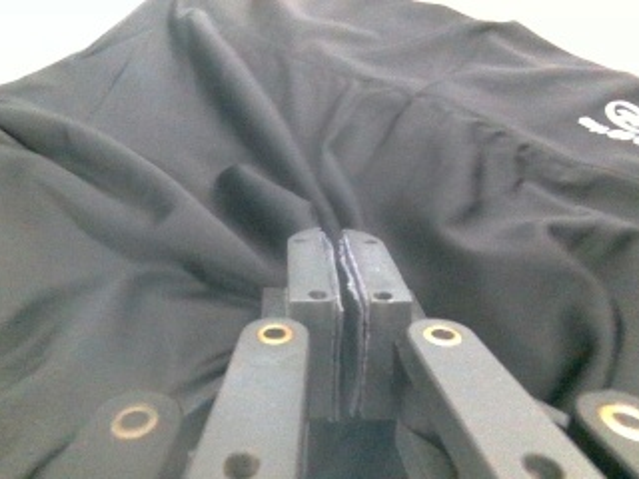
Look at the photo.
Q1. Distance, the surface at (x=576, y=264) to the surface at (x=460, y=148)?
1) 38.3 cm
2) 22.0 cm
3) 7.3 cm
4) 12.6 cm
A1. 3

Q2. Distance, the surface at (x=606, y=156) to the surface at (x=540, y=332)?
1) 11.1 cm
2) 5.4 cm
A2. 1

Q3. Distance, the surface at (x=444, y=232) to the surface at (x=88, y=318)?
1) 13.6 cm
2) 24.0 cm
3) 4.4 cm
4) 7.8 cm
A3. 1

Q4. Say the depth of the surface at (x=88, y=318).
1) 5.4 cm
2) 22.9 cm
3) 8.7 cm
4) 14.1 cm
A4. 4

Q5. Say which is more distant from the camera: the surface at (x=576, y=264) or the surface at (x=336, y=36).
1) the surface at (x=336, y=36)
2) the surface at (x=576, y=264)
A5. 1

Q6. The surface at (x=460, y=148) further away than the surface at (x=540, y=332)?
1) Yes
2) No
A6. 1

